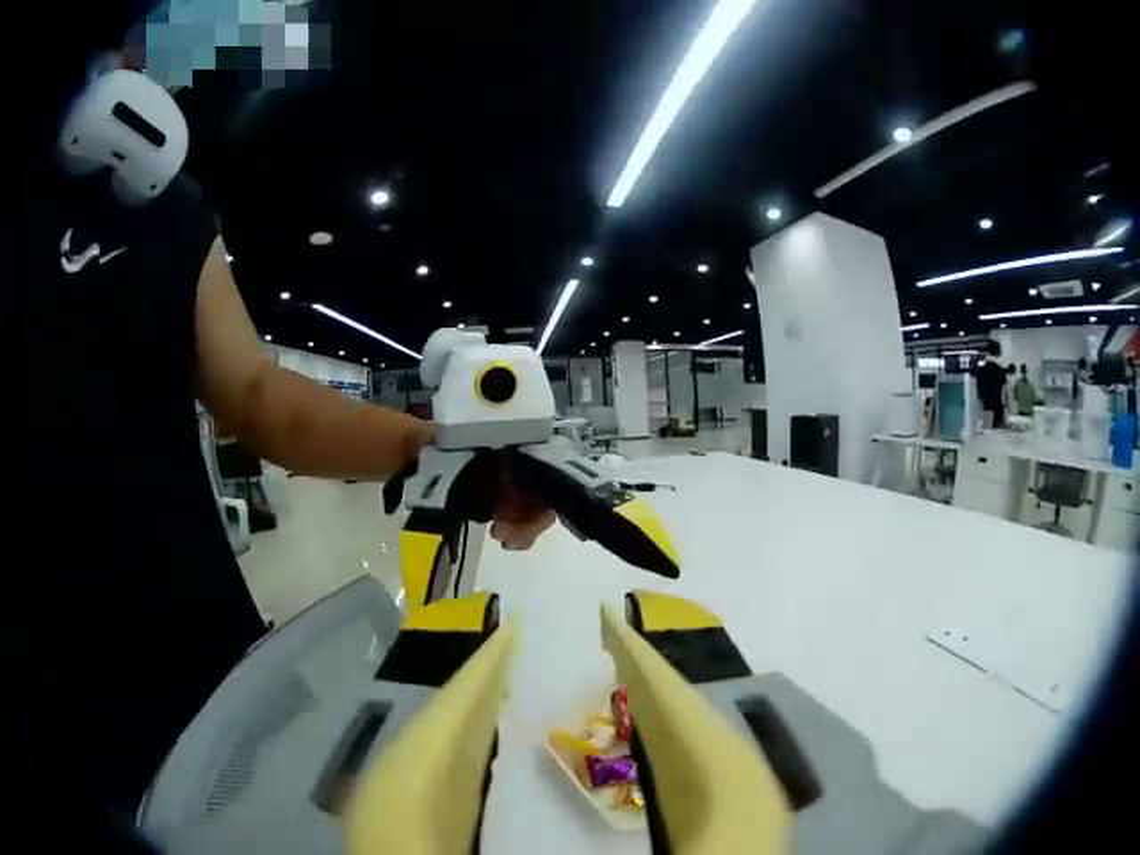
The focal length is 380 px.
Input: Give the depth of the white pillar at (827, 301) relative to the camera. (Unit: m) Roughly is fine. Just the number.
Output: 2.30
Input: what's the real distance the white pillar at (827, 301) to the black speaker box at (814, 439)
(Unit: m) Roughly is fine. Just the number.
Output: 1.10
